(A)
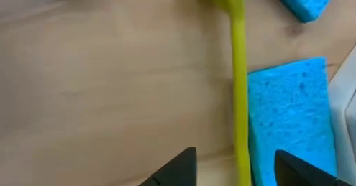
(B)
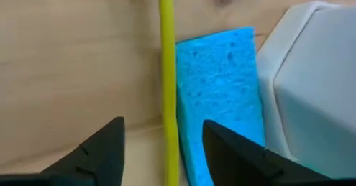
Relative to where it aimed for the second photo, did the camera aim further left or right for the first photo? Left.
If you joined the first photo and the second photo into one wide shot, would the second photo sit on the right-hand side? Yes.
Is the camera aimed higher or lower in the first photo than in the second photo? Higher.
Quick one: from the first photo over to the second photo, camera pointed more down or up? Down.
